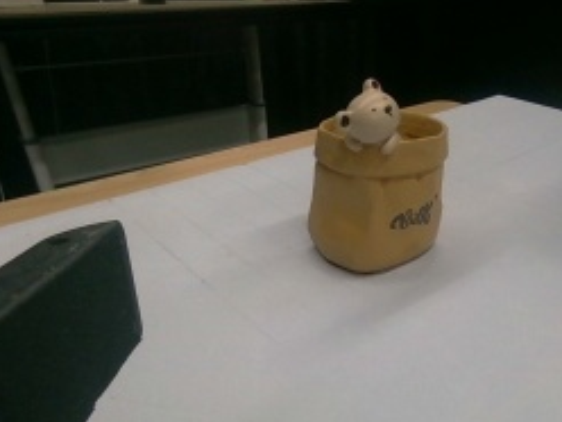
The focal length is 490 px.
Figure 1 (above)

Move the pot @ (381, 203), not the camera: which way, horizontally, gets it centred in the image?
Left.

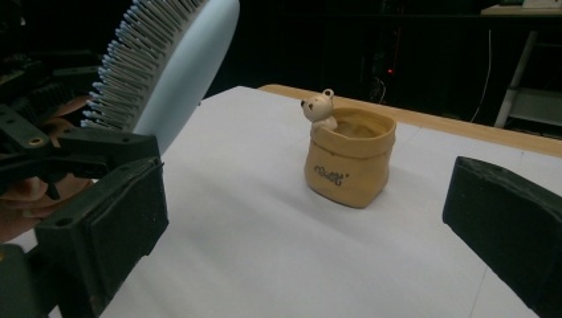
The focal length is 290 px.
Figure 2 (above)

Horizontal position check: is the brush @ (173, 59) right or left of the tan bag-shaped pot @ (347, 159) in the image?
Left.

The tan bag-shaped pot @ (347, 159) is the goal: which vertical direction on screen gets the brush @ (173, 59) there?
Down.

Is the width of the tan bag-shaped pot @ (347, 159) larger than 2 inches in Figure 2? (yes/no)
Yes.

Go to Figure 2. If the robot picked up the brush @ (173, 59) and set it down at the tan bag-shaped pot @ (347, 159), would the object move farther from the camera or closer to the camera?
Farther.

